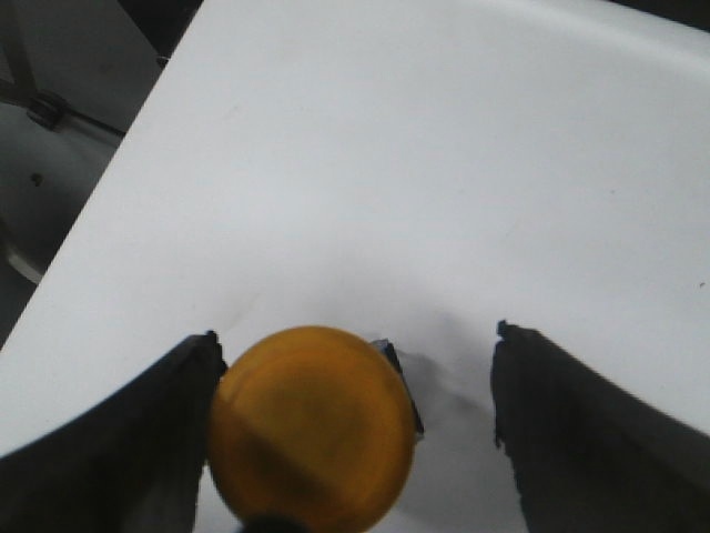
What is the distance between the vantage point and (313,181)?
19.1 cm

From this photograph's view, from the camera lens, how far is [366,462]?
0.309ft

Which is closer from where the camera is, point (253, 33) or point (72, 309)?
point (72, 309)

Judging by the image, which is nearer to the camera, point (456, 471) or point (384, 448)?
point (384, 448)

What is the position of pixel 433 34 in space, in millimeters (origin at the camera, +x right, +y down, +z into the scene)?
(29, -78, 206)

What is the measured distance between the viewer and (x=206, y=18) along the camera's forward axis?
21.4 centimetres

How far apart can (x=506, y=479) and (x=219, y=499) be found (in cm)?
8.6

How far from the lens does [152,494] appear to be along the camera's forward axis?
0.271 feet

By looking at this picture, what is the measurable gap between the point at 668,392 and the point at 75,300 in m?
0.19

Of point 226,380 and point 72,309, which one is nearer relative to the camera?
point 226,380

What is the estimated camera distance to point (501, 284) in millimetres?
177

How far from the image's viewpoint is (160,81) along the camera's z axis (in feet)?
0.68

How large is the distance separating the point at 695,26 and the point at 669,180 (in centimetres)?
6.5

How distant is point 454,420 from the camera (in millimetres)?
166

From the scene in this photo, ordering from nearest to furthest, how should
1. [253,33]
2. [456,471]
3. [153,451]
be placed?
[153,451] → [456,471] → [253,33]

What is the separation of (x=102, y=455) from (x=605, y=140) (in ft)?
0.59

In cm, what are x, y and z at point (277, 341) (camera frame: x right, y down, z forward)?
(-1.5, 1.9, 10.4)

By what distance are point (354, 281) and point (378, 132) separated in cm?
5.5

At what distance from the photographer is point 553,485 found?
9.1 centimetres

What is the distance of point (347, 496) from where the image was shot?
0.09 meters

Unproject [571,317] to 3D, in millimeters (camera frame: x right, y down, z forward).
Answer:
(69, 24, 173)

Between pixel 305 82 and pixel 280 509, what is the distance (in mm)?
152

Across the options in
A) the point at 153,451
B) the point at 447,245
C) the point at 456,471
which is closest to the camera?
the point at 153,451
